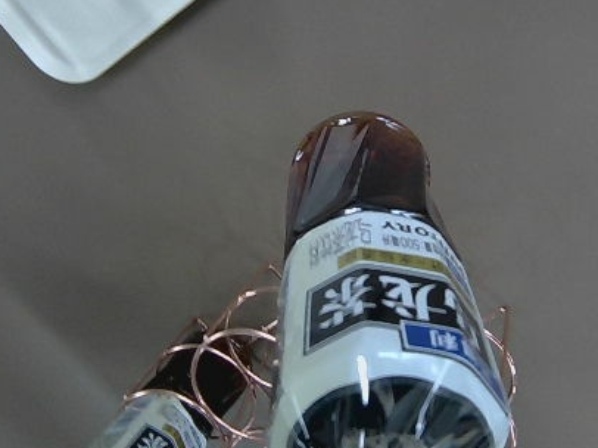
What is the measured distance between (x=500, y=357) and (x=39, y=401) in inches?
16.36

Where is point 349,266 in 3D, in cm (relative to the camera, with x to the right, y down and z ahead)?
(1.5, 1.2, 19.9)

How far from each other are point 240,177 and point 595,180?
252 mm

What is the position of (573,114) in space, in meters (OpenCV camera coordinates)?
(0.182, -0.073, 0.440)

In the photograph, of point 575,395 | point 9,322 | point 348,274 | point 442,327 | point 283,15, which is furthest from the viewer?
point 9,322

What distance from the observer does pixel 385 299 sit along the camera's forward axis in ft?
0.597

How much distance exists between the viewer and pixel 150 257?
55.0cm

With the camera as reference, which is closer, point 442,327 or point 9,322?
point 442,327

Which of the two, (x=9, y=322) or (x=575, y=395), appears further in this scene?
(x=9, y=322)

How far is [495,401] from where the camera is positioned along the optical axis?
167 mm

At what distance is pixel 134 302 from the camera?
0.574 meters

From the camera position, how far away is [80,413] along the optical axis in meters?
0.644

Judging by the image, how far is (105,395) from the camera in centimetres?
62.9

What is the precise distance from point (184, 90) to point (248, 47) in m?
0.056

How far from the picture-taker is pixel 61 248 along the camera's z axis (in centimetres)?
56.0

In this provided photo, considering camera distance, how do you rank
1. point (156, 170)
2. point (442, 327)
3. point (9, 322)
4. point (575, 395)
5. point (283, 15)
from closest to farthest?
point (442, 327) → point (283, 15) → point (156, 170) → point (575, 395) → point (9, 322)

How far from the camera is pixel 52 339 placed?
0.608 metres

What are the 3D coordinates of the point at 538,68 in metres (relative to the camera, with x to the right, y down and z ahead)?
(0.155, -0.101, 0.430)

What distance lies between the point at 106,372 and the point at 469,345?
19.70 inches

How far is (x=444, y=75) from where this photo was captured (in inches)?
17.43

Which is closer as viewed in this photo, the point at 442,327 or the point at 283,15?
the point at 442,327

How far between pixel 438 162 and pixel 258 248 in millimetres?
154
